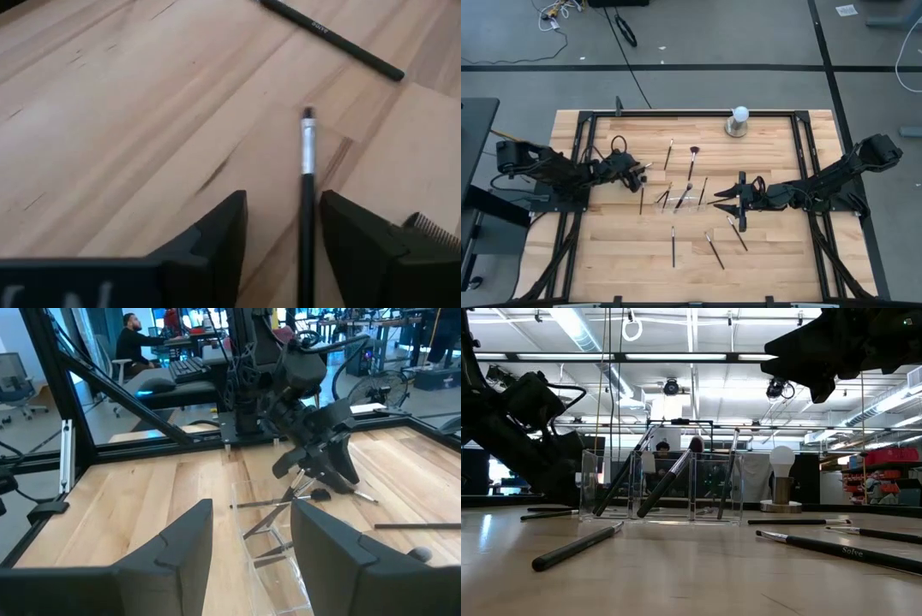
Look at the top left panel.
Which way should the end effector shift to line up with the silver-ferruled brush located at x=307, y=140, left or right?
right

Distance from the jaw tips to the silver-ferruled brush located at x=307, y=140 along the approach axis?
2.4 cm

